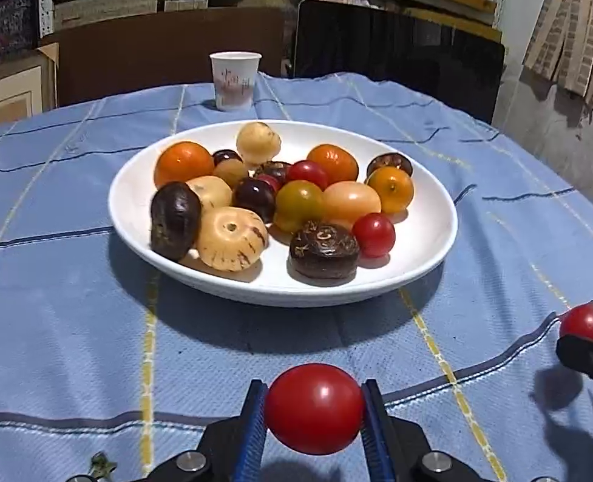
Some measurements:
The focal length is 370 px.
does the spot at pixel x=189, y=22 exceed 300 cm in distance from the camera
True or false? false
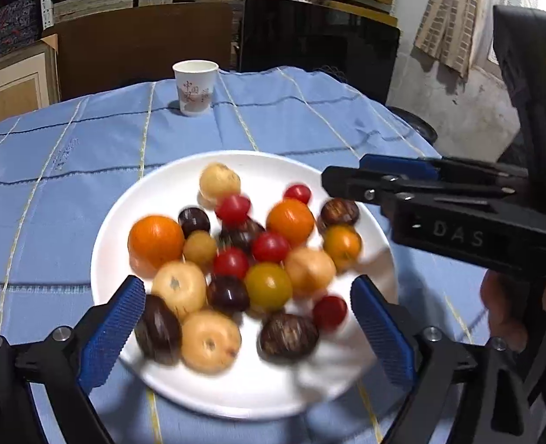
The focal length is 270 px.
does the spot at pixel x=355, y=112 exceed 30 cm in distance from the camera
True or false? true
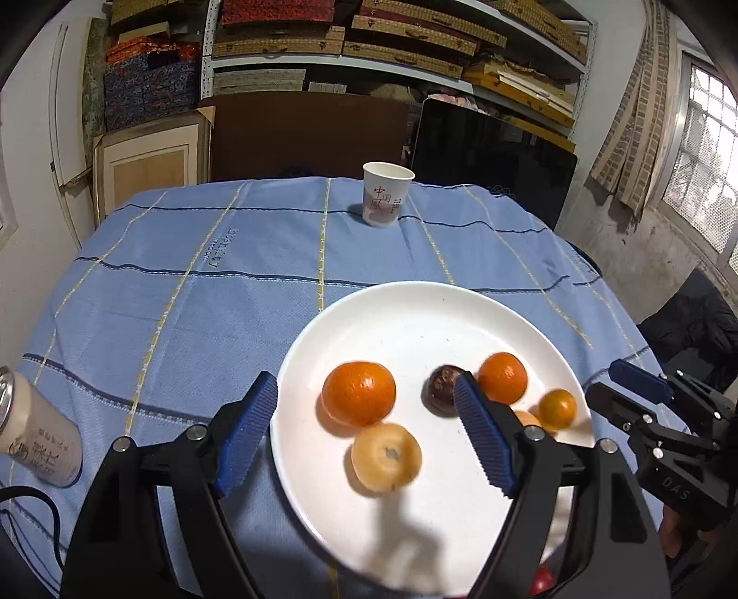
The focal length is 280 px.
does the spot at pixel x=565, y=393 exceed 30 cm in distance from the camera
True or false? false
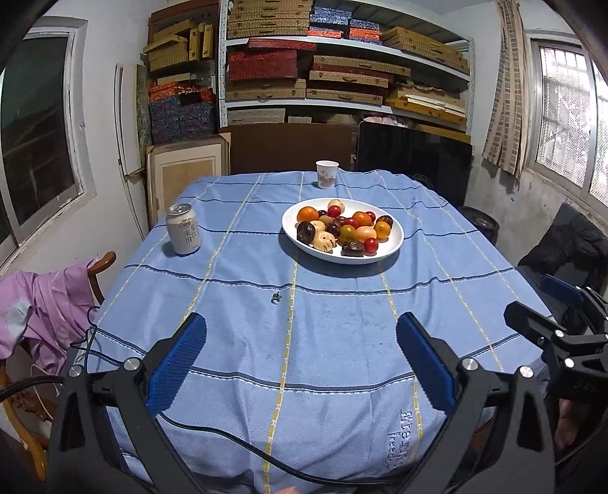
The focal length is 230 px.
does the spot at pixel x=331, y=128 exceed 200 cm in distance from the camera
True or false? false
